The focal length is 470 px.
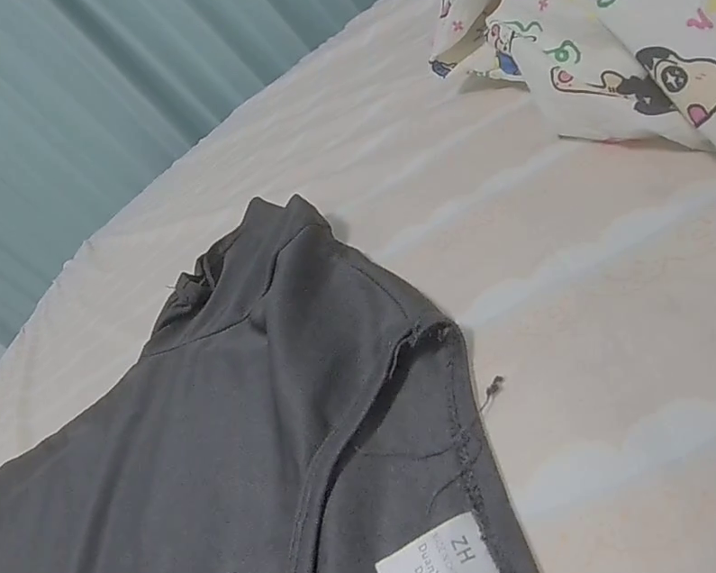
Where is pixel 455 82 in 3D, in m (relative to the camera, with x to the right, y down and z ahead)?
(0.079, -0.162, 0.365)

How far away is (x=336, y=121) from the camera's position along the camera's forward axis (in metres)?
0.486

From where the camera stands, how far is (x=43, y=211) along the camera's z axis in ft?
5.449

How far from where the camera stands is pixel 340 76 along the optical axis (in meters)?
0.646

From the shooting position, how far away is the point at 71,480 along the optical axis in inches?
10.60

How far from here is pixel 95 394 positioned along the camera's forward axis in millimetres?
368

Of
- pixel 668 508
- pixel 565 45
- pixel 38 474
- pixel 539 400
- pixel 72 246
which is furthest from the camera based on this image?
pixel 72 246

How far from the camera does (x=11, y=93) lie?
53.03 inches

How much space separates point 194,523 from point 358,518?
9.0cm

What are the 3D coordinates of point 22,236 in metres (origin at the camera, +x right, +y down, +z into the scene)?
(-1.441, -0.262, 1.722)

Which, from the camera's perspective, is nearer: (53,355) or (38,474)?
(38,474)

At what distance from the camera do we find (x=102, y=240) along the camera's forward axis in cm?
111.6

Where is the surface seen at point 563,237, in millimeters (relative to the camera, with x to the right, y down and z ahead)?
(82, -21, 185)

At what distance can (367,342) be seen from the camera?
193mm

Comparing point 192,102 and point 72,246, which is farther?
point 72,246

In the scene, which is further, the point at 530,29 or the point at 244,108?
the point at 244,108

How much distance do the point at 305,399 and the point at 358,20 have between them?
97.8cm

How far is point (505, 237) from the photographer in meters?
0.205

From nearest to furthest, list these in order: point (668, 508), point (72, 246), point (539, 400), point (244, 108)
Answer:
point (668, 508), point (539, 400), point (244, 108), point (72, 246)

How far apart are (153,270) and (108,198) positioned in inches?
53.80

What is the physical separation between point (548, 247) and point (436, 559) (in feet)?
0.412

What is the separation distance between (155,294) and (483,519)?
1.391 ft
